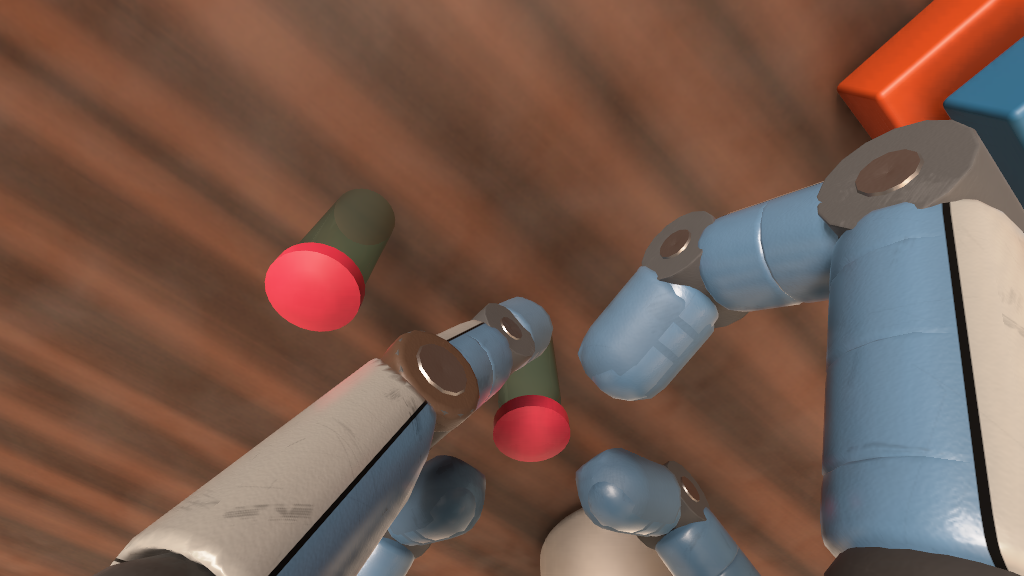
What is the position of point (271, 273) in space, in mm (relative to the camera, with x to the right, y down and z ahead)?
(-63, -4, 127)

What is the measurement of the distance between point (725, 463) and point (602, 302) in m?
0.118

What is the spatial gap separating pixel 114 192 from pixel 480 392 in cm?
15.7

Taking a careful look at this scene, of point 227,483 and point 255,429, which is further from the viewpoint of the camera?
point 255,429

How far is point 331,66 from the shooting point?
154 mm

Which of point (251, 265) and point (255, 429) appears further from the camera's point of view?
point (255, 429)

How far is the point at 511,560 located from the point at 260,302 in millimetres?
202

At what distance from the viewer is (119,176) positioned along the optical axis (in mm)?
170

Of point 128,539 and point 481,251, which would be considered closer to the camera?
point 481,251

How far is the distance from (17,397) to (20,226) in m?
0.092

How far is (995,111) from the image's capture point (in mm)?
115

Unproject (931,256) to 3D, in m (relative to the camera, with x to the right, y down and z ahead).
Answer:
(0.053, -0.004, 0.062)

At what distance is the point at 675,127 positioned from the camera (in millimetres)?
164

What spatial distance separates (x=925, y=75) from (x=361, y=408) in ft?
0.560

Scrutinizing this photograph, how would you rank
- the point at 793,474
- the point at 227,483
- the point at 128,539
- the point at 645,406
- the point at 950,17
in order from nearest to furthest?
the point at 227,483 < the point at 950,17 < the point at 645,406 < the point at 793,474 < the point at 128,539

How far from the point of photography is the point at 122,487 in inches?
9.79

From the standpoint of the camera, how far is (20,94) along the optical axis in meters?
0.157

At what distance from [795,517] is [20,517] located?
416 mm

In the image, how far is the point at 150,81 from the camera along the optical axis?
155 millimetres

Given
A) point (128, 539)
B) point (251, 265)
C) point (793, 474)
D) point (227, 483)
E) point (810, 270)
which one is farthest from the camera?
point (128, 539)

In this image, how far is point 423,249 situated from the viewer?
18.5 cm

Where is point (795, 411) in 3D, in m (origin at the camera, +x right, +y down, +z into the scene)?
(0.132, 0.058, 0.228)

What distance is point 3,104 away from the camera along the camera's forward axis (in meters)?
0.158
